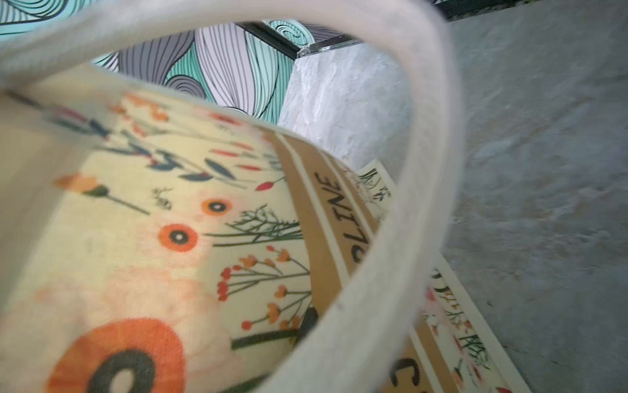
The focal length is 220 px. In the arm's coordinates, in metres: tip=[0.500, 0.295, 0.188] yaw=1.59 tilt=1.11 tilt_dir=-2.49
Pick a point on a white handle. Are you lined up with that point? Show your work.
White handle: pixel (343, 358)
Going straight down, the gripper lands at: (468, 299)
Offset right in the image ≈ 0.026 m (as if seen from straight overhead; perspective puts the point's pixel left of the landing spot)
Offset up in the image ≈ -0.005 m
Image right, in the arm's axes = (cos(yaw), sin(yaw)) = (cos(1.59), sin(1.59)) = (-0.019, 1.000)
Image up, in the arm's axes = (-sin(yaw), cos(yaw)) = (-1.000, -0.019)
Move = offset right × image right + offset up × image up = 0.026 × (-0.019, 1.000) + (-0.005) × (-1.000, -0.019) = (0.005, 0.026) m
Target = tip + move = (0.500, 0.295) + (0.005, 0.026) = (0.505, 0.321) m
Length of the move = √(0.005² + 0.026²) = 0.026 m
Lined up (within 0.02 m)? 0.026 ≥ 0.02, so no
